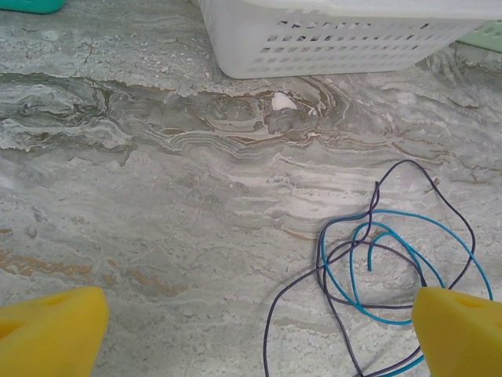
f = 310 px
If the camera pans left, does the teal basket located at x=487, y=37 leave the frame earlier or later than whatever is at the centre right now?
earlier
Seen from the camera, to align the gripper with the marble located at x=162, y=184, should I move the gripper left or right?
left
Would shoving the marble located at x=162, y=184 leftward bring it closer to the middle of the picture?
no
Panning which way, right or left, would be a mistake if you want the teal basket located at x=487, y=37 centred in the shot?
left
